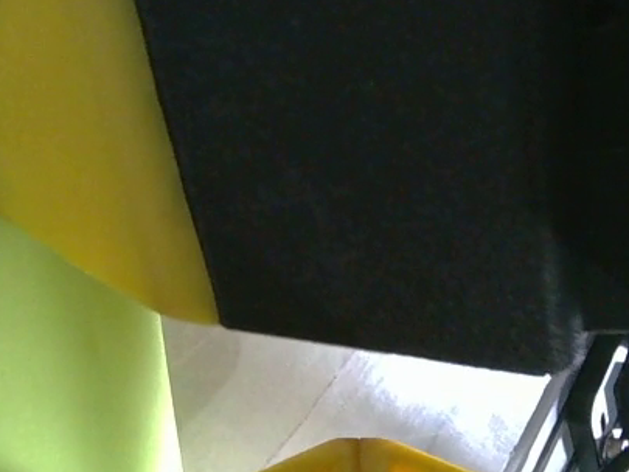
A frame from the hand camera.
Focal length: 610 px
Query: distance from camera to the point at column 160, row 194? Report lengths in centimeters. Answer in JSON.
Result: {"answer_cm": 5.0}
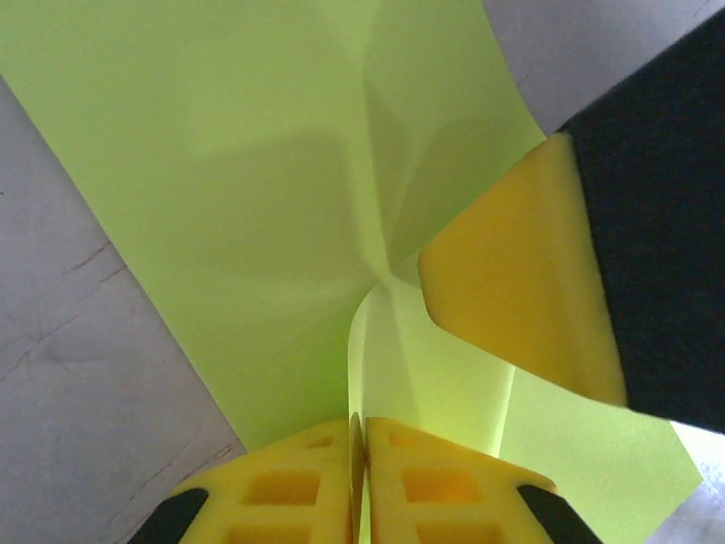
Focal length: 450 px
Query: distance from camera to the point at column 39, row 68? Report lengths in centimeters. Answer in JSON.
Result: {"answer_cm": 7.2}
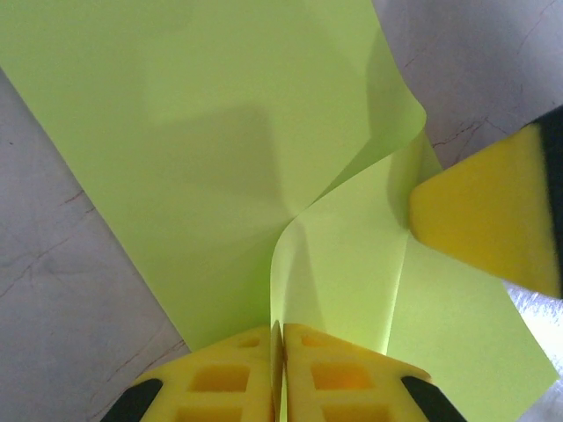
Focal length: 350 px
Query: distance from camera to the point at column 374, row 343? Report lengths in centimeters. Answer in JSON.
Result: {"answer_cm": 10.7}
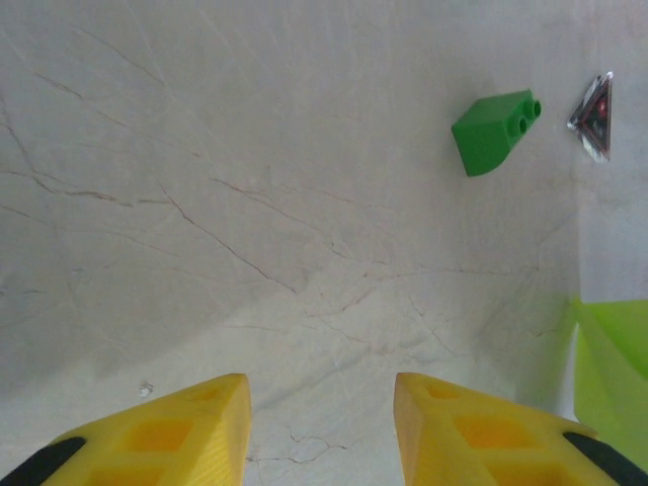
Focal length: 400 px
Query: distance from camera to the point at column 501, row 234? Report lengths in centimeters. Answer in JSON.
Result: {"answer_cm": 25.1}
